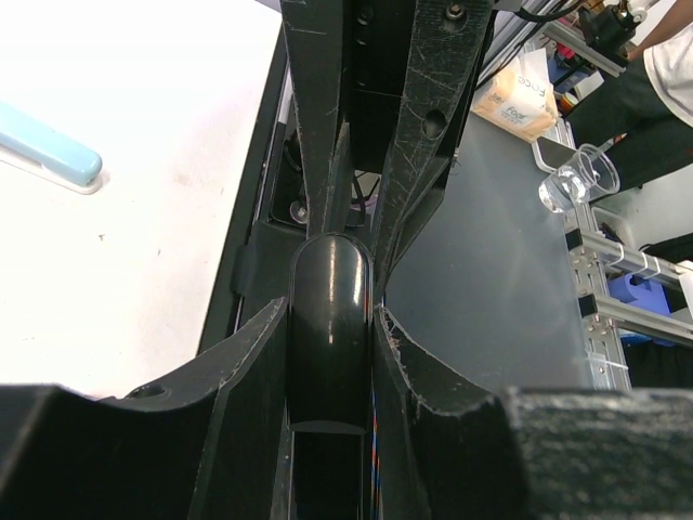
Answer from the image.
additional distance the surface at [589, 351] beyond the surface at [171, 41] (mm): 121
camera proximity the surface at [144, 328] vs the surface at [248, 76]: surface at [144, 328]
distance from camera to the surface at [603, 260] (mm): 718
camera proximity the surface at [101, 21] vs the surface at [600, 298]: surface at [101, 21]
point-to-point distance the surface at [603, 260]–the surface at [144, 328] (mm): 710
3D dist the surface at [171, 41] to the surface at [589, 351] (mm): 708
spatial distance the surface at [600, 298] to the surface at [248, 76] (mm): 603
